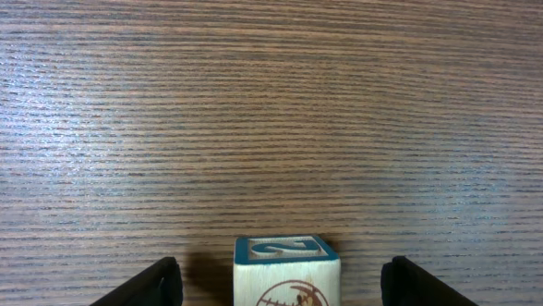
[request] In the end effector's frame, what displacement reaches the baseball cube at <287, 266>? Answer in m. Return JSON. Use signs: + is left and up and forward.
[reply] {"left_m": -0.001, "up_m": 0.014, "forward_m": -0.011}
